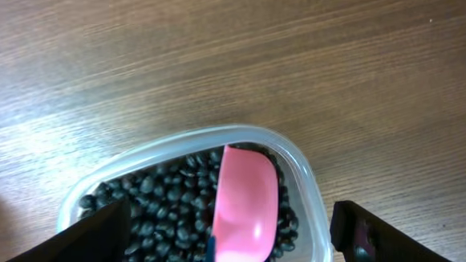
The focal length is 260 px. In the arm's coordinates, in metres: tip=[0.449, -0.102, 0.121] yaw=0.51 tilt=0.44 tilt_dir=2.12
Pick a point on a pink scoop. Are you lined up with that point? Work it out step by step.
Pink scoop: pixel (247, 193)
Spot straight below the gripper: (236, 178)
Gap right in the picture ≈ 0.006 m
Gap up in the picture ≈ -0.008 m
Picture right, in the arm's axes = (cos(yaw), sin(yaw)) = (cos(0.51), sin(0.51)) = (0.873, 0.488)
Picture up, in the arm's axes = (-sin(yaw), cos(yaw)) = (-0.488, 0.873)
Move = gap right × picture right + gap up × picture up = 0.006 × (0.873, 0.488) + (-0.008) × (-0.488, 0.873) = (0.009, -0.004) m
Goal = tip + move = (0.449, -0.102) + (0.009, -0.004) = (0.458, -0.106) m
Distance to move = √(0.009² + (-0.004)²) = 0.010 m
Lined up (within 0.02 m)? 0.010 < 0.02, so yes
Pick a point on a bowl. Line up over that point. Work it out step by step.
Bowl: pixel (190, 141)
Spot straight below the gripper: (236, 178)
Gap right in the picture ≈ -0.027 m
Gap up in the picture ≈ 0.021 m
Picture right, in the arm's axes = (cos(yaw), sin(yaw)) = (cos(0.51), sin(0.51)) = (0.873, 0.488)
Picture up, in the arm's axes = (-sin(yaw), cos(yaw)) = (-0.488, 0.873)
Move = gap right × picture right + gap up × picture up = -0.027 × (0.873, 0.488) + 0.021 × (-0.488, 0.873) = (-0.034, 0.005) m
Goal = tip + move = (0.449, -0.102) + (-0.034, 0.005) = (0.415, -0.097) m
Distance to move = √((-0.034)² + 0.005²) = 0.034 m
Already lined up (within 0.02 m)? 0.034 ≥ 0.02, so no
